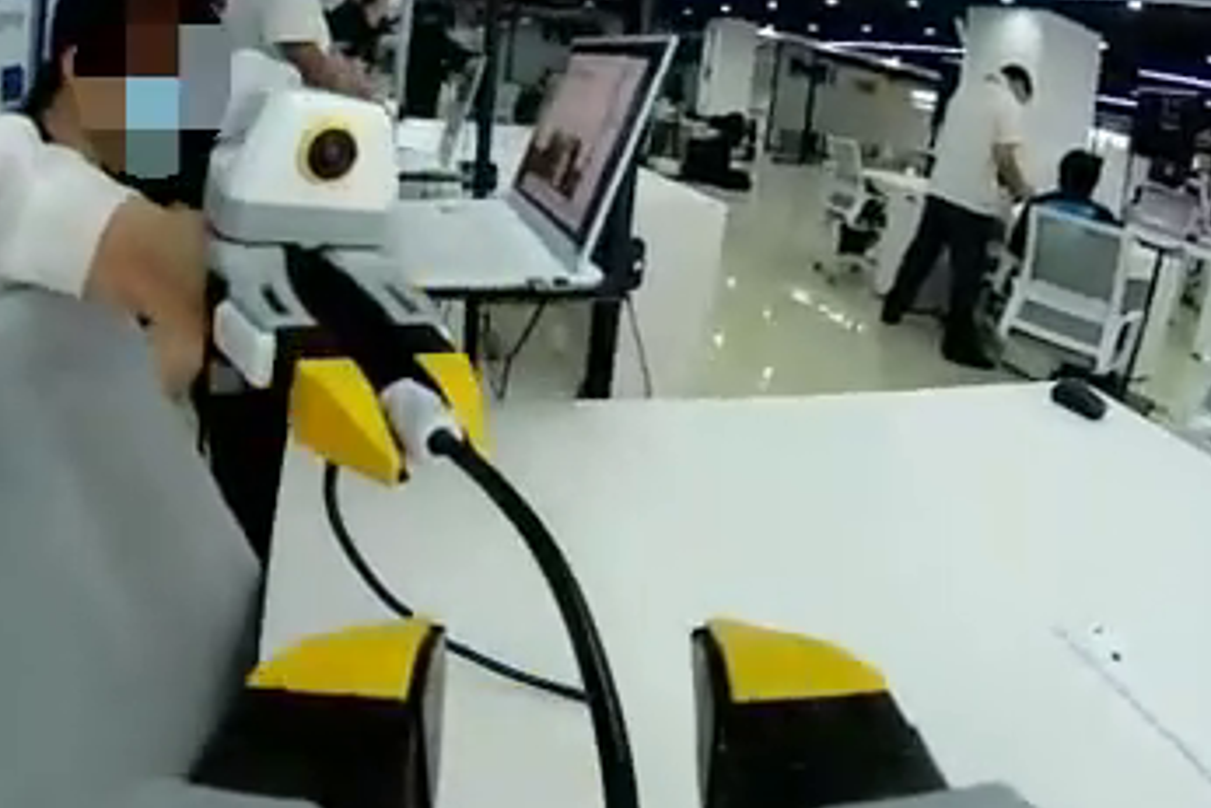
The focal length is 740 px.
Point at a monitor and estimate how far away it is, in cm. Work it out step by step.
Pixel: (575, 166)
Endpoints: (553, 227), (624, 41)
Size in the image = sqrt((624 - 553)^2 + (227 - 41)^2) = 199 px
Real size ≈ 22.0 cm
Distance from the camera = focal length * real size / size in the image = 740 * 22.0 / 199 = 81.8 cm
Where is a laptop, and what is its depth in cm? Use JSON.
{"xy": [523, 243], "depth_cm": 81.0}
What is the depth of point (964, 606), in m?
0.488
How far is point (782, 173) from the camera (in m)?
5.436
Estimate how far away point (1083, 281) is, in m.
2.247
